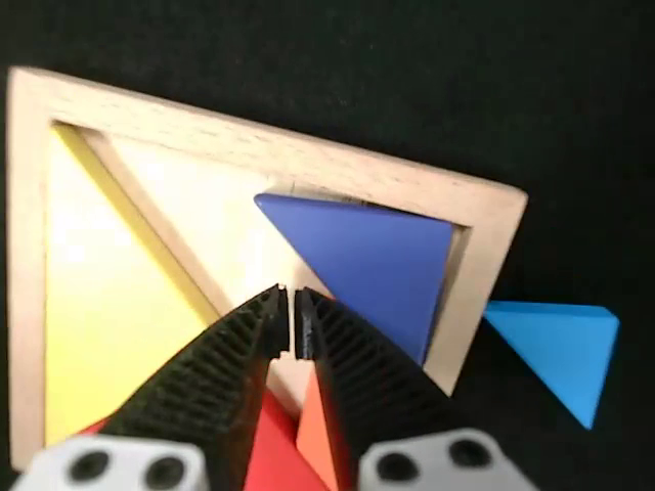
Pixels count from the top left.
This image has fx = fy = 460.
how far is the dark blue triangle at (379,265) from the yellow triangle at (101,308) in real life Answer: 75 mm
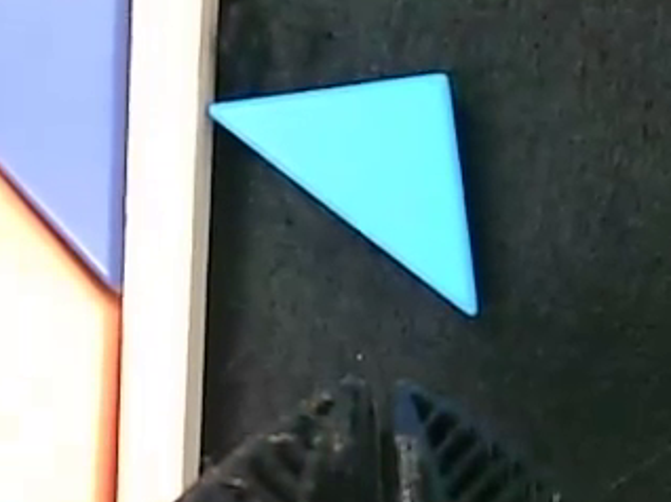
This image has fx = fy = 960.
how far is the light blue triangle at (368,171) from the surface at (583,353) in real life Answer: 42 mm
